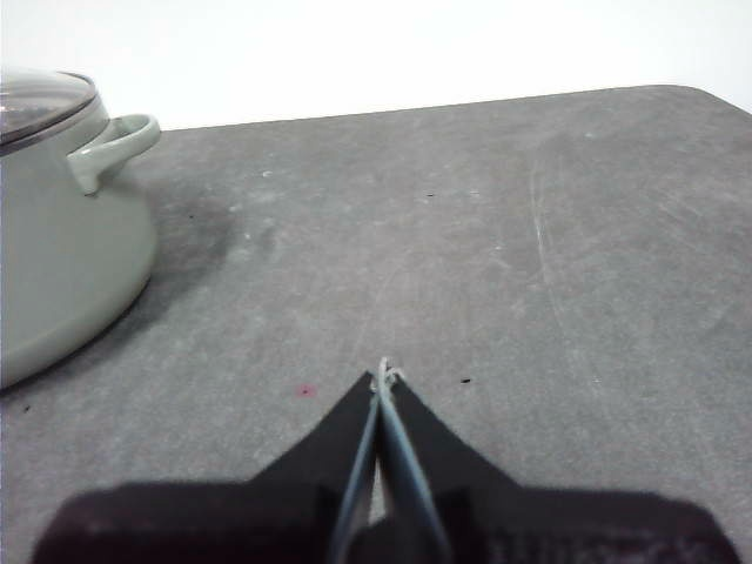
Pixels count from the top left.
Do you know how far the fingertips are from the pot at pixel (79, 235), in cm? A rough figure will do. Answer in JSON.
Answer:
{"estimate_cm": 24}
